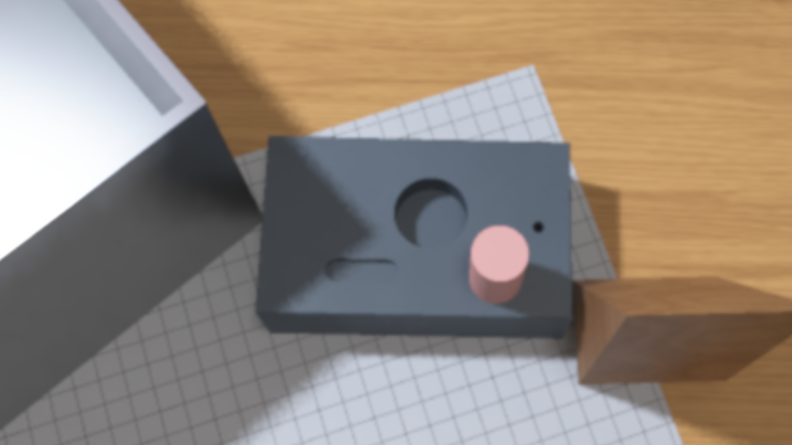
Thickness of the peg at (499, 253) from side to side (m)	0.02
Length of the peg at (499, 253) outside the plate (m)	0.04
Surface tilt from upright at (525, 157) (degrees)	90
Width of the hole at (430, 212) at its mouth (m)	0.03
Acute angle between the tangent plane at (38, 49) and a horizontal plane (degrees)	0
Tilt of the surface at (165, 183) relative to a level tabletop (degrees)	90
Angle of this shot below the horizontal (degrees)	74
